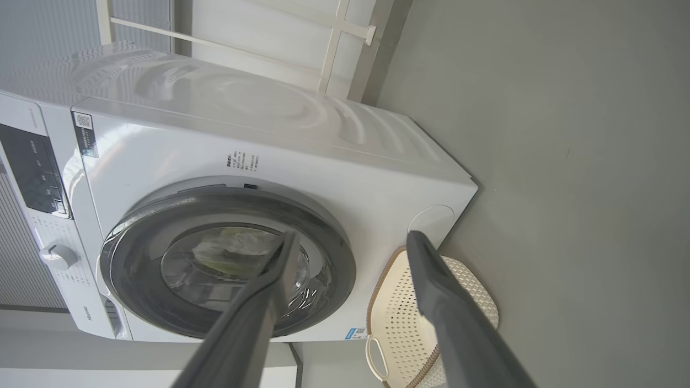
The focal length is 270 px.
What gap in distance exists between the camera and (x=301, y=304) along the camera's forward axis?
2.021ft

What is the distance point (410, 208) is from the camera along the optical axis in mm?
520

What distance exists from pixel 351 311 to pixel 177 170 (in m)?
0.533

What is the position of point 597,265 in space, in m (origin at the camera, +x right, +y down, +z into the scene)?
(0.326, 0.093, 0.337)

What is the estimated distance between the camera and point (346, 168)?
0.441m

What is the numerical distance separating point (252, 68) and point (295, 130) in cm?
75.4

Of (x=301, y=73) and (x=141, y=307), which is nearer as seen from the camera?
(x=141, y=307)

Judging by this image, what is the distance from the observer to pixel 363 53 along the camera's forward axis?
3.604ft

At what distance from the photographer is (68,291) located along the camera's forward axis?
1.645 feet

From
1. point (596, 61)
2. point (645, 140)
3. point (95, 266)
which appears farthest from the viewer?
point (95, 266)

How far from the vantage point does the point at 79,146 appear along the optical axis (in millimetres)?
349

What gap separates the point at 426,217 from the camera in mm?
545

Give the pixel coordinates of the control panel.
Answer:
[31,167]

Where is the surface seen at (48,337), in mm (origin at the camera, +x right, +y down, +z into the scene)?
(-1573, 763, 1320)

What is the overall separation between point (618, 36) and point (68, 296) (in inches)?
40.39

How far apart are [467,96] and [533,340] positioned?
50.3 centimetres

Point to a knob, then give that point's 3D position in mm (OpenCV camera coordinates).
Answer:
(57, 255), at (-491, 105, 434)

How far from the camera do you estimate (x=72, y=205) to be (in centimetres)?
39.6

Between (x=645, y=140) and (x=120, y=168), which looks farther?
(x=120, y=168)
